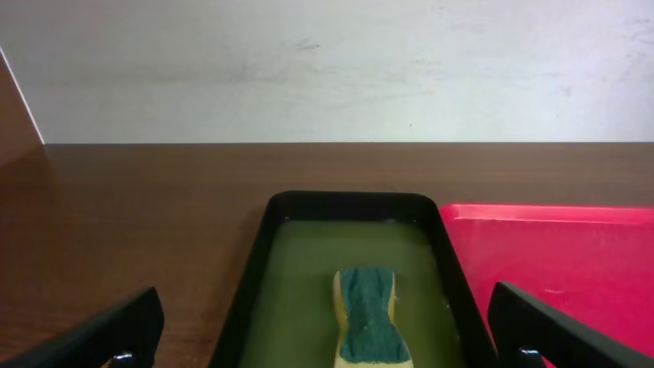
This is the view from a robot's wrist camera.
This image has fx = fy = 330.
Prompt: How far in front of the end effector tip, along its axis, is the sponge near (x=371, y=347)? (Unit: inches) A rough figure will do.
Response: about 4 in

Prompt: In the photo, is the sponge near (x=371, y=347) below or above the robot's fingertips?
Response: below

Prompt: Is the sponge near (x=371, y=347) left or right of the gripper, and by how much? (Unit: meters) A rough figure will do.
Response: 0.03 m right

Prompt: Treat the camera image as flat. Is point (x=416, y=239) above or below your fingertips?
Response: above

